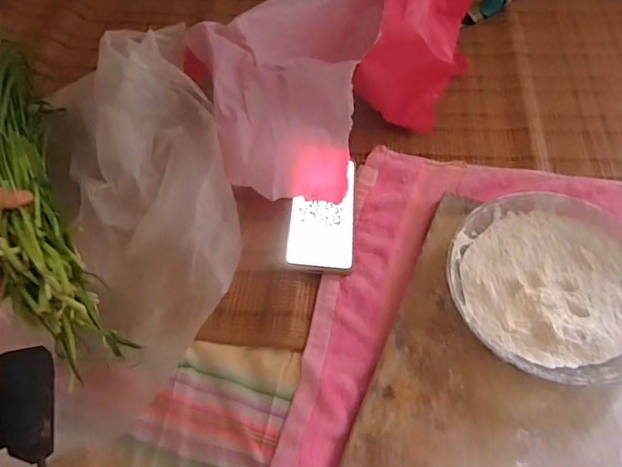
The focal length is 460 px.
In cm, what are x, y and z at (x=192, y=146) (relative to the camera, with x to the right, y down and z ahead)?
(-13.0, -9.5, 49.5)

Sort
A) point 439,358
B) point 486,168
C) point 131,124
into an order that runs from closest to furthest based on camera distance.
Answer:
1. point 439,358
2. point 131,124
3. point 486,168

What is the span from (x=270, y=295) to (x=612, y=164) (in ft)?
1.38

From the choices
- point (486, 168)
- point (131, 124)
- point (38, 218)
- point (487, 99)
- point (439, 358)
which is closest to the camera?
point (38, 218)

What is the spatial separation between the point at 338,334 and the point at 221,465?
0.16m

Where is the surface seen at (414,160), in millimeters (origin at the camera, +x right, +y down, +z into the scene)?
(122, -88, 564)

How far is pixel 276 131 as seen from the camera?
53.2 centimetres

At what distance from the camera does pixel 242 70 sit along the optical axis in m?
0.54

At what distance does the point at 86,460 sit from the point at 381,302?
317 mm

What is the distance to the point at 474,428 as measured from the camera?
1.297ft

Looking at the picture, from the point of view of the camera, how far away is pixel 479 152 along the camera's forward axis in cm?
57.8

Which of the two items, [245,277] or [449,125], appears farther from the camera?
[449,125]

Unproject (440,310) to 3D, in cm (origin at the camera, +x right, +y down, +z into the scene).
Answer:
(12.1, 7.2, 44.7)

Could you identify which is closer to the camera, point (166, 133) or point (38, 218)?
point (38, 218)

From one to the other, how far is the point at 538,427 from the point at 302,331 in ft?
0.71

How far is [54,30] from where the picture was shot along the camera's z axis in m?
0.71

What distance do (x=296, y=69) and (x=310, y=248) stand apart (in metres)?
0.21

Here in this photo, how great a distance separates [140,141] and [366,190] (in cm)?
26.0

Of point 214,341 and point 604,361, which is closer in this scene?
point 604,361

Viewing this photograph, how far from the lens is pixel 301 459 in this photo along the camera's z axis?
39.2cm

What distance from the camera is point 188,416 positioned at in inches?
16.93

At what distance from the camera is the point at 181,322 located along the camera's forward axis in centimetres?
42.1

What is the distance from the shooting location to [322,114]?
544 millimetres
